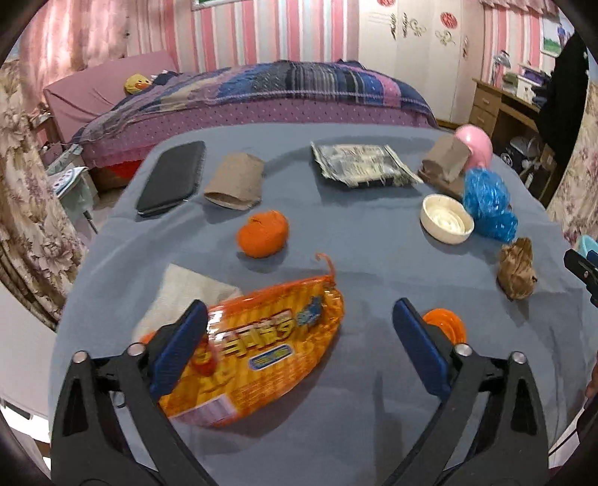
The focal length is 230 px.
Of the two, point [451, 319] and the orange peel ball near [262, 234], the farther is the orange peel ball near [262, 234].
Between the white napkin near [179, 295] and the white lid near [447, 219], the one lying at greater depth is the white lid.
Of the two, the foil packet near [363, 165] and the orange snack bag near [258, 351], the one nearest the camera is the orange snack bag.
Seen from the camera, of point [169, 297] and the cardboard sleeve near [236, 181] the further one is the cardboard sleeve near [236, 181].
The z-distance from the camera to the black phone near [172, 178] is 25.5cm.
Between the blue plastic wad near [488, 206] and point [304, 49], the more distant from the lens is point [304, 49].
